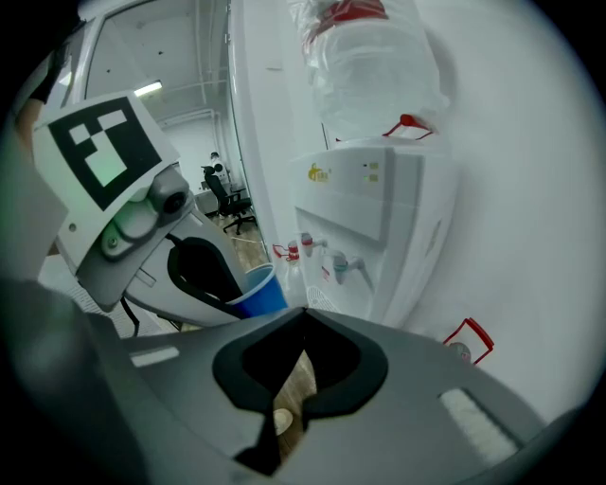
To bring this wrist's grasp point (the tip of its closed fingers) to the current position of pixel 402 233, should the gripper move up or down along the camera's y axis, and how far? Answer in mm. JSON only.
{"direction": "up", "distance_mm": 58}

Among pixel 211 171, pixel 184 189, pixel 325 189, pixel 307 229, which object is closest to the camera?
pixel 184 189

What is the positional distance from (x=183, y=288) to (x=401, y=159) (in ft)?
0.652

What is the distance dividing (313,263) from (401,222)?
1.020 feet

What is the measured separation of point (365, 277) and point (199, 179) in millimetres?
4252

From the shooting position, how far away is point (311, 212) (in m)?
0.269

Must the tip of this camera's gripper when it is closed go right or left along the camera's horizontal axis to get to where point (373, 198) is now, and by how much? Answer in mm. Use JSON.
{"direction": "right", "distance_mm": 80}

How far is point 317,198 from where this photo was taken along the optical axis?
0.773 ft

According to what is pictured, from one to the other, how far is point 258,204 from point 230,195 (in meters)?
1.737

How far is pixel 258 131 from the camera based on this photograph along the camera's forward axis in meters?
0.593

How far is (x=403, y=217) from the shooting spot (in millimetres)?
122

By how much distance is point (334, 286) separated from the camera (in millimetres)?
363

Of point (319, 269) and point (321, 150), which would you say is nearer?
point (319, 269)

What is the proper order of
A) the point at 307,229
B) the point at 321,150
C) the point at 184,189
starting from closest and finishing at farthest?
the point at 184,189
the point at 307,229
the point at 321,150

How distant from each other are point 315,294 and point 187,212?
429 mm

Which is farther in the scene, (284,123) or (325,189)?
(284,123)

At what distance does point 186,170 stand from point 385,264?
14.573 ft

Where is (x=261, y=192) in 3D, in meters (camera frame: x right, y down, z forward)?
(-0.236, -0.245, 0.733)

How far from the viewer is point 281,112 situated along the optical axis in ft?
1.929

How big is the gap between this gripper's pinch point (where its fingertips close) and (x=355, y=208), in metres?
0.130

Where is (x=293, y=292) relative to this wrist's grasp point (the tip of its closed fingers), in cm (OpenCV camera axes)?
(-4.7, 17.7, 47.9)

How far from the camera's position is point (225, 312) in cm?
9.6

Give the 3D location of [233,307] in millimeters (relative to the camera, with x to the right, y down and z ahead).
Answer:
(-61, 58, 106)

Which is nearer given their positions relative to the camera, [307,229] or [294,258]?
[307,229]

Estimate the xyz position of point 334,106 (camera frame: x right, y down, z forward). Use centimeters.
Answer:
(4.9, -22.1, 18.7)

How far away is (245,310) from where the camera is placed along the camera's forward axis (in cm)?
11.3

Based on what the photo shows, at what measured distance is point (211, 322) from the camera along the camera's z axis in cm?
8.5
